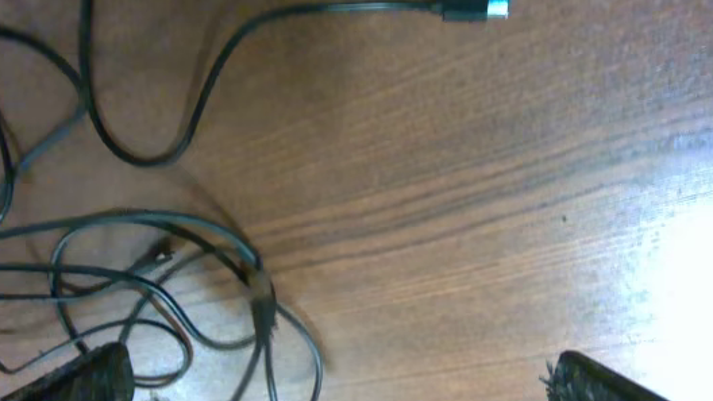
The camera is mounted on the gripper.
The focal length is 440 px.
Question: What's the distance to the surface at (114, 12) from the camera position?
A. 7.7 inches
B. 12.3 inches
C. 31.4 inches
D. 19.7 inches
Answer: A.

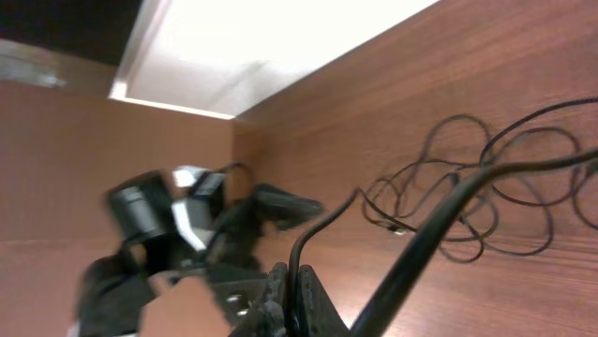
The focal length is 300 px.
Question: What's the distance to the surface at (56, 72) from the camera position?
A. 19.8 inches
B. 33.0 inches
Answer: B.

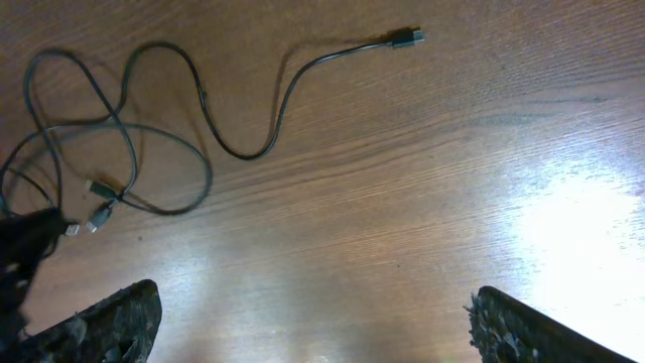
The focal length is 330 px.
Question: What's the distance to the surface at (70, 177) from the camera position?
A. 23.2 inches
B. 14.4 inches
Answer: B.

